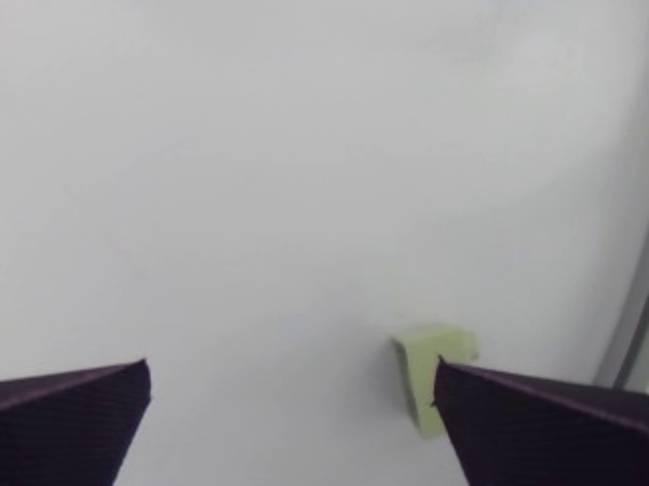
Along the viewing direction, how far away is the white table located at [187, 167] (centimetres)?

17.2

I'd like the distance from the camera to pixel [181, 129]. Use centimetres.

17.4

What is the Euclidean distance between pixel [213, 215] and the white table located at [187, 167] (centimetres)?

2.3

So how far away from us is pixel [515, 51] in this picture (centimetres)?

17.6

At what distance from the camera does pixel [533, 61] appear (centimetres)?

17.5

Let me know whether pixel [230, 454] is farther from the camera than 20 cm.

Nope.

